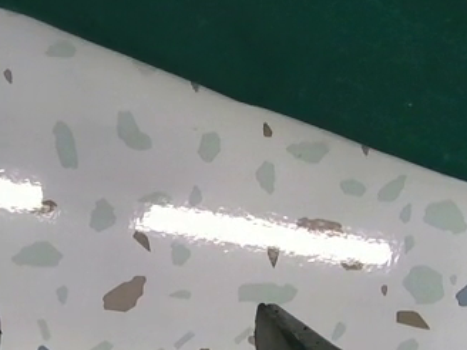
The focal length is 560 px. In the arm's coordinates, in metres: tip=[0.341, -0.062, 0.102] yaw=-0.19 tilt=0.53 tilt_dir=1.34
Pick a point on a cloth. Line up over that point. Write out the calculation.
Cloth: at (416, 16)
Where the gripper would land: (131, 214)
Error right in the image: about 0.106 m
Error up in the image: about 0.078 m
Image right, in the arm's axes = (cos(yaw), sin(yaw)) = (cos(-0.19), sin(-0.19)) = (0.982, -0.189)
Image up, in the arm's axes = (-sin(yaw), cos(yaw)) = (0.189, 0.982)
Move = error right * image right + error up * image up = 0.106 * (0.982, -0.189) + 0.078 * (0.189, 0.982) = (0.119, 0.057) m
Target = tip + move = (0.341, -0.062) + (0.119, 0.057) = (0.460, -0.005) m
Distance to move = sqrt(0.119^2 + 0.057^2) = 0.132 m
Lined up already (within 0.02 m)? 0.132 >= 0.02, so no
